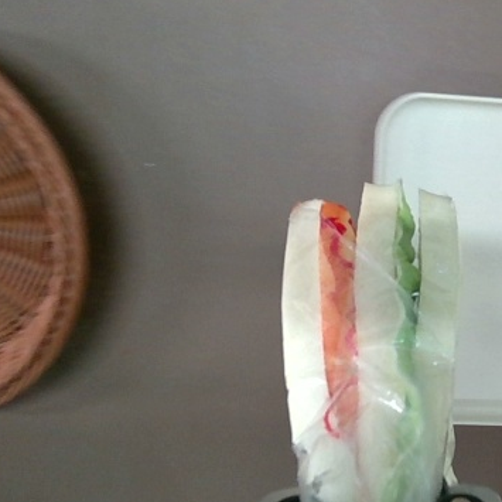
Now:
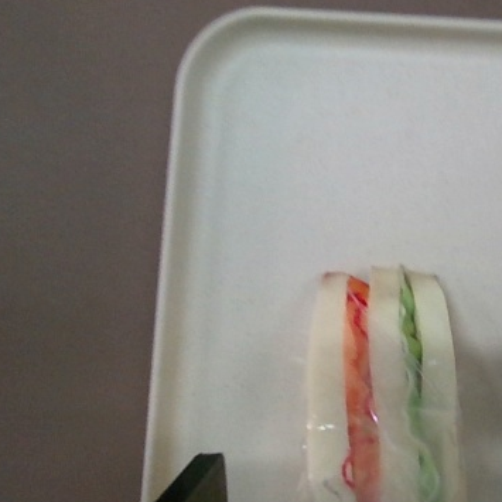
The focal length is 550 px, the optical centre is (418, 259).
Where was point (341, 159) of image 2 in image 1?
[462, 169]
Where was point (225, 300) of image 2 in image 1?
hidden
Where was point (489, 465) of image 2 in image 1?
out of view
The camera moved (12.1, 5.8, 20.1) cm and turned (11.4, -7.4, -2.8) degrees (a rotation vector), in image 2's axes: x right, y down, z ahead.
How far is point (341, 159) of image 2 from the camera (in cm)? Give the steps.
Same point in image 1: (462, 169)
Lens distortion: small
With the camera's turn undone = (462, 169) rotated by (-11.4, 7.4, 2.8) degrees = (536, 283)
Parallax in x = 536 - 341 = 195 px
Pixels from centre = 536 - 418 = 118 px
Depth = (focal length * move right - pixels from centre * move ahead) / parallax = (550 * 12.1 - 118 * 20.1) / 195 = (6655 - 2371.8) / 195 = 4283.2 / 195 = 22.0 cm
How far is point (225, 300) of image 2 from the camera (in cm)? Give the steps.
Same point in image 1: hidden, so can't triangulate
Estimated depth ≈ 22.4 cm
